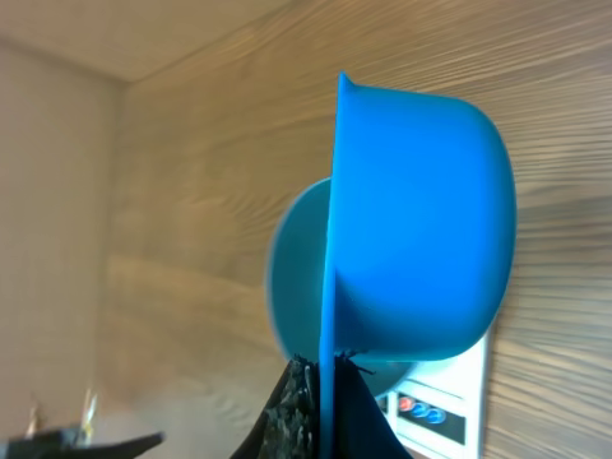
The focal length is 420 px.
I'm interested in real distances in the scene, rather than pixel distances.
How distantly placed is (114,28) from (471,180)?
2.490ft

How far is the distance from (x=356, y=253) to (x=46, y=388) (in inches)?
40.87

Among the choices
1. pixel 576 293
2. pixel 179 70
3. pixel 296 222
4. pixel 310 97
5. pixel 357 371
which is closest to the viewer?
pixel 357 371

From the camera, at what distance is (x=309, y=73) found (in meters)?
0.503

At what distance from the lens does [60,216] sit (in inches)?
35.07

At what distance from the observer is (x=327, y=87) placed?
47.9 cm

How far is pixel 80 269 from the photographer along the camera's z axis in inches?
36.35

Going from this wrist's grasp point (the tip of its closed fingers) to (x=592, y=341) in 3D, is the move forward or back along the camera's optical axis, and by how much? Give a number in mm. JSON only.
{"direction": "forward", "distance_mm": 176}

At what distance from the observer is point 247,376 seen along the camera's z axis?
54.2cm

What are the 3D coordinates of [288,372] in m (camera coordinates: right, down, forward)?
(-0.003, 0.028, 0.082)

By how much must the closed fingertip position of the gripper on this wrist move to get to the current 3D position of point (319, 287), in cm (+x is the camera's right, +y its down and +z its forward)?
(0.7, 2.0, 29.4)

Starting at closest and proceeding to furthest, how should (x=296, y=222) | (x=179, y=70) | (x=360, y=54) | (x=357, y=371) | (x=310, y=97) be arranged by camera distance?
(x=357, y=371) < (x=296, y=222) < (x=360, y=54) < (x=310, y=97) < (x=179, y=70)

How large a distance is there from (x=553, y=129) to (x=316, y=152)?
25.3 cm

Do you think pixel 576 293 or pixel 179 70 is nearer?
pixel 576 293

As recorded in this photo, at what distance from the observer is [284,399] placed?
0.071 metres

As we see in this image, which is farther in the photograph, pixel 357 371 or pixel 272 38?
pixel 272 38

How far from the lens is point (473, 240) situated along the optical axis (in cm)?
9.2

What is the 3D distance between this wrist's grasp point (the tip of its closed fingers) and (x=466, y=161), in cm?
6.0

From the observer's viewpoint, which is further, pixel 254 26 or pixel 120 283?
pixel 120 283

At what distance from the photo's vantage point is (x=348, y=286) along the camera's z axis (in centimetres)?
9.0

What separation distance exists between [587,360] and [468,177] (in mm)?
258

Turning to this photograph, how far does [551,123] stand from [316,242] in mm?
214

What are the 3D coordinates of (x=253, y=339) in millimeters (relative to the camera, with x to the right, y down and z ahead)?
(-68, 143, 541)

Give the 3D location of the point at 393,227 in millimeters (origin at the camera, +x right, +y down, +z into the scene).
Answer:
(19, 0, 90)

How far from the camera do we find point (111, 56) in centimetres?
79.9

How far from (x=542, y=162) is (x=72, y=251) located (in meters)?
0.916

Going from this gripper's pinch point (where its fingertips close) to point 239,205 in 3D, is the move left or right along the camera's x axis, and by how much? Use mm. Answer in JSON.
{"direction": "left", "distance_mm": 98}
